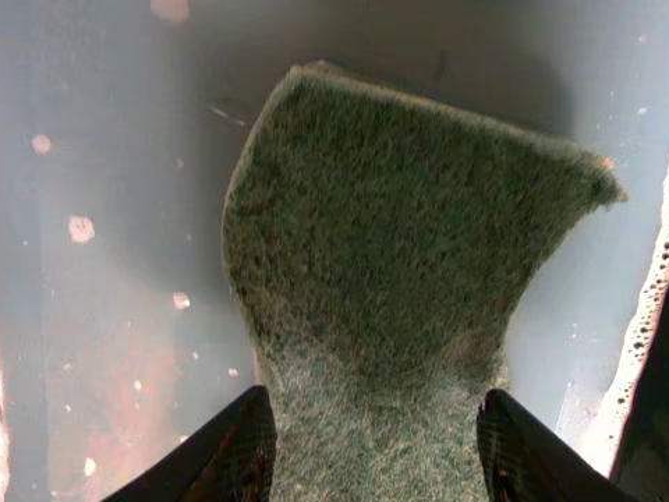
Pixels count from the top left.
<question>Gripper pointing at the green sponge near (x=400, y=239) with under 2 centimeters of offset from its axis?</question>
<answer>No.</answer>
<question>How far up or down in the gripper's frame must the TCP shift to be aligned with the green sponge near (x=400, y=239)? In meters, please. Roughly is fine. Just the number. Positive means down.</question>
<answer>-0.04</answer>
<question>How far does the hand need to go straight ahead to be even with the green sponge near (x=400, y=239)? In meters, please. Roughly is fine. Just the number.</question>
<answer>0.01</answer>
